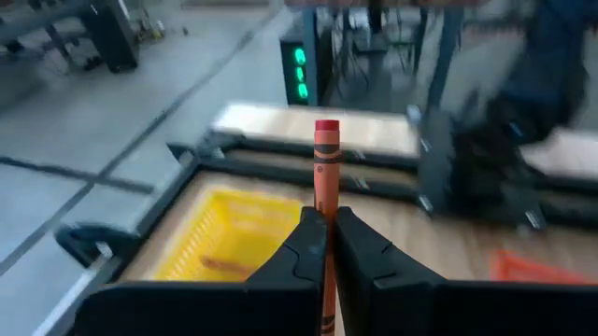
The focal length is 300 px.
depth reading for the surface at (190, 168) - 16.6 inches
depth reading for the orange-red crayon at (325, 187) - 3.9 inches
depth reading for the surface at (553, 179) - 13.7 inches
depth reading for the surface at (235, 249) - 13.1 inches
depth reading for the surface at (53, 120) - 90.6 inches
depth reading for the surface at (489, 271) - 11.7 inches
